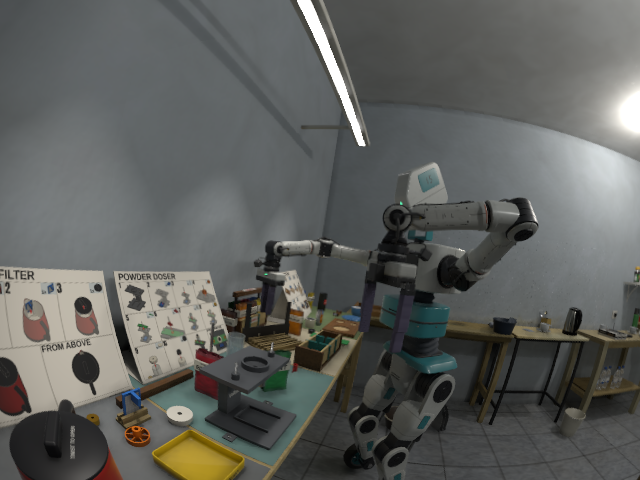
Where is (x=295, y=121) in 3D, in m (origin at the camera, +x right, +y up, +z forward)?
(-0.157, 0.761, 1.607)

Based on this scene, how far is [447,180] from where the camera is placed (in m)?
2.21

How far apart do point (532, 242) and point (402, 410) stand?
204.1cm

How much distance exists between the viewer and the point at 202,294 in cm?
87.0

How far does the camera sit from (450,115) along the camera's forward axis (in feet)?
7.34

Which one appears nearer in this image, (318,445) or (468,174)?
(318,445)

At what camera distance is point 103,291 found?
0.50 m

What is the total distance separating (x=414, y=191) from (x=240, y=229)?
2.590ft

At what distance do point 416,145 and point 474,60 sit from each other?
3.266ft

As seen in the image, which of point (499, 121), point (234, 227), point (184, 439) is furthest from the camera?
point (499, 121)

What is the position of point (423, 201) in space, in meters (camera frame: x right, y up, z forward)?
(0.392, 0.146, 0.958)

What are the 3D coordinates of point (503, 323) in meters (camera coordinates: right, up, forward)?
(1.361, -0.619, 1.602)

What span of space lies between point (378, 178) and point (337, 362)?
184.5 centimetres

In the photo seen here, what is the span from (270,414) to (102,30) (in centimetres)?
106.1

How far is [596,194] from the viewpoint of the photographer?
169.3 cm

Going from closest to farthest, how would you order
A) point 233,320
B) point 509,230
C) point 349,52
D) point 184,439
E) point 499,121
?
point 184,439 < point 509,230 < point 233,320 < point 349,52 < point 499,121

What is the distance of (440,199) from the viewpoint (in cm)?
100.7

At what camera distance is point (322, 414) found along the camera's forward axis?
67.64 inches

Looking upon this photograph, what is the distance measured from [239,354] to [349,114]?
1.32 meters

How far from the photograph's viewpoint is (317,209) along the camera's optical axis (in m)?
2.27

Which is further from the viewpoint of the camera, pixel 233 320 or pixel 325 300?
pixel 325 300

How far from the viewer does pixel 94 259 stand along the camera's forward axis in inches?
21.22
